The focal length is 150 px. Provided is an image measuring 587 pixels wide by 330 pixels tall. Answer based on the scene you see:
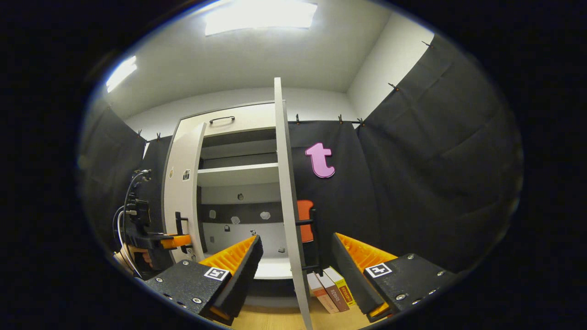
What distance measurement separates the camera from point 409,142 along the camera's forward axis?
77.5 centimetres

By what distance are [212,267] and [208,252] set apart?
0.878m

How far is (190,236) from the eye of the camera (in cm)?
27.0

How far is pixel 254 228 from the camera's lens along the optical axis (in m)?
0.719

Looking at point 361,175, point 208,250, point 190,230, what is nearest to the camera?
point 190,230

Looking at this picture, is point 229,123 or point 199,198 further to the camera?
point 199,198

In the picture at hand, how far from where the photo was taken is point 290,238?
19.0cm

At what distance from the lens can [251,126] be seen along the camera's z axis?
422 millimetres

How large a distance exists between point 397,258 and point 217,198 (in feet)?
2.871

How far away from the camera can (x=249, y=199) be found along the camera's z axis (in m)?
0.773

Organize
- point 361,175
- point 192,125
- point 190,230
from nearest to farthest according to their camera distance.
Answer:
point 190,230, point 192,125, point 361,175

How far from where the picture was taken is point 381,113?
1057mm

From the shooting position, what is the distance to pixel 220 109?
0.439 metres

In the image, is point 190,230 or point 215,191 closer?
point 190,230

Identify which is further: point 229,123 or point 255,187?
point 255,187

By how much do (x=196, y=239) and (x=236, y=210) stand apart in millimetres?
480

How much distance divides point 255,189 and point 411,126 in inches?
44.46

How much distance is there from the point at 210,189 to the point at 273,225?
0.439 meters

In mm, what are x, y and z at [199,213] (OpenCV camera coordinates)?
(-557, 294, 691)

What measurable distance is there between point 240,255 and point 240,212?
2.345 ft

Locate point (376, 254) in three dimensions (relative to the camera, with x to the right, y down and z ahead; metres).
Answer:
(0.063, 0.075, 0.082)

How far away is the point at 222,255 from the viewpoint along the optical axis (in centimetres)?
9.0

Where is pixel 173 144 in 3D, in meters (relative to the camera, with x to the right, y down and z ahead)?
(-0.413, -0.095, 0.369)
